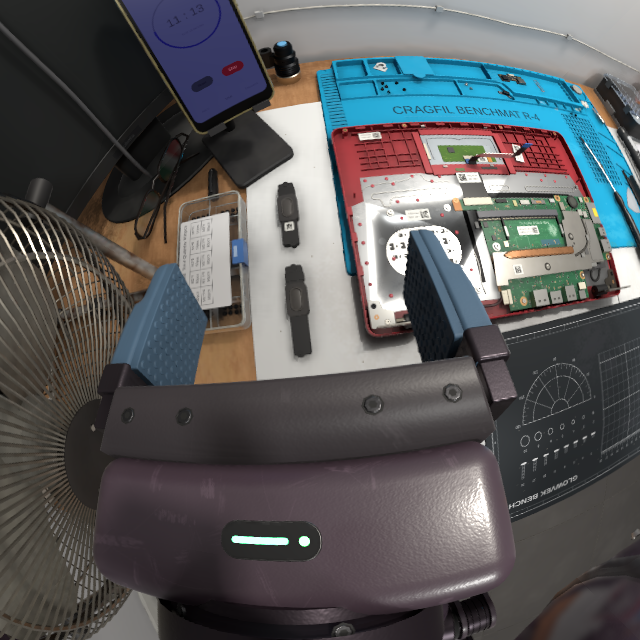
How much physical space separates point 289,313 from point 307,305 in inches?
0.64

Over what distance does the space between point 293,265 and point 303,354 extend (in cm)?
7.5

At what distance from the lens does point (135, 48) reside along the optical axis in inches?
6.32

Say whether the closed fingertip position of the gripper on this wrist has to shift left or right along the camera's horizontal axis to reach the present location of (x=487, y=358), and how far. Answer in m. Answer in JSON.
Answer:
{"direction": "right", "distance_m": 0.054}

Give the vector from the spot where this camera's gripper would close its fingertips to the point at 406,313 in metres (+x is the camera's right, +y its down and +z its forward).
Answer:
(0.081, 0.012, 0.114)

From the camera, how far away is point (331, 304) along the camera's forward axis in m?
0.257

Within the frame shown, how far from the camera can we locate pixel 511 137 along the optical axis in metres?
0.258

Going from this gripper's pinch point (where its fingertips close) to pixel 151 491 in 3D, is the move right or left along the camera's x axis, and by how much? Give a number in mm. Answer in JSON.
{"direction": "left", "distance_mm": 26}

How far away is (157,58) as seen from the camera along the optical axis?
0.496ft

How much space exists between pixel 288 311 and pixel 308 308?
0.017m

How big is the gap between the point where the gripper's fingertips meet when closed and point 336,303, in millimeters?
129

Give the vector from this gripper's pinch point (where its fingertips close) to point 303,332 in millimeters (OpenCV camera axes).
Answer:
(-3, 28, 120)

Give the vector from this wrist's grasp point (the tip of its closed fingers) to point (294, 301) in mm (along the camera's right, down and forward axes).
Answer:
(-10, 3, 122)

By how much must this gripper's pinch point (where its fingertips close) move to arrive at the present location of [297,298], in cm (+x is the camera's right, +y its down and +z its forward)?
(-0.8, 0.0, 12.2)

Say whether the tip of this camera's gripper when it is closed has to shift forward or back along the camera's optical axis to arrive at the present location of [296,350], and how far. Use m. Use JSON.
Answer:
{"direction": "forward", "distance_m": 0.118}

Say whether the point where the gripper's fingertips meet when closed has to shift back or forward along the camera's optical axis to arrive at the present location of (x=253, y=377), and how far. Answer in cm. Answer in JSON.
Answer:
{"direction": "forward", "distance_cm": 12.9}

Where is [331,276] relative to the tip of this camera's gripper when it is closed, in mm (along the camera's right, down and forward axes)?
(20, -19, 130)

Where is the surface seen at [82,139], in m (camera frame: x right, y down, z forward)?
(-0.211, -0.160, 0.182)

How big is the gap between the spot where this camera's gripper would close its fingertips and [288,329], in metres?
0.131

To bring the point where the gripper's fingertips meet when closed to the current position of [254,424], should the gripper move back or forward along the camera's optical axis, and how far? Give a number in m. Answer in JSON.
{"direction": "back", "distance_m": 0.067}
